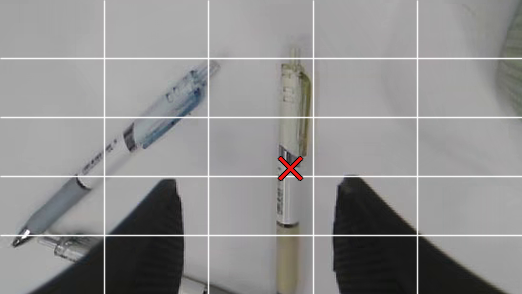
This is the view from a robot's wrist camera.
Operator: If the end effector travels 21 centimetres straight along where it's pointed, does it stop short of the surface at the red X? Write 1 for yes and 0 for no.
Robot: 0
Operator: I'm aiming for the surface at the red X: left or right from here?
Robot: Right.
